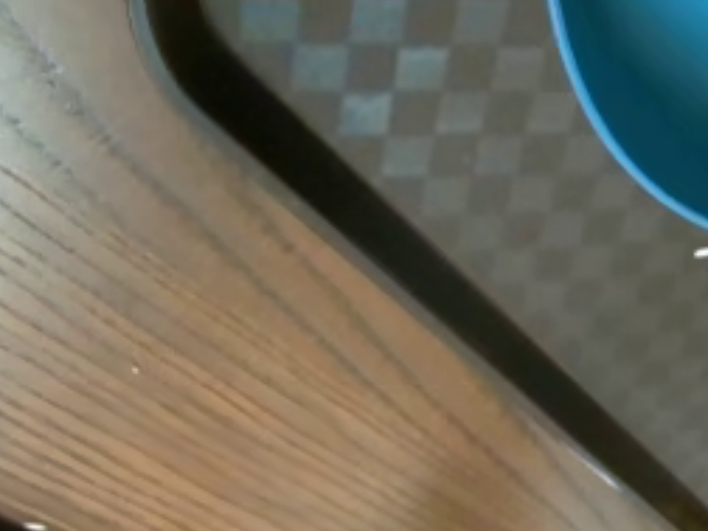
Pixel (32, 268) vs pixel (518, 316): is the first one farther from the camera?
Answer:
nope
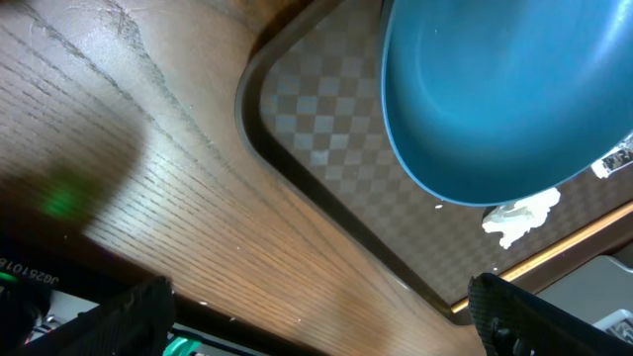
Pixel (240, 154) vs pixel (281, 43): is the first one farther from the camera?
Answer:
yep
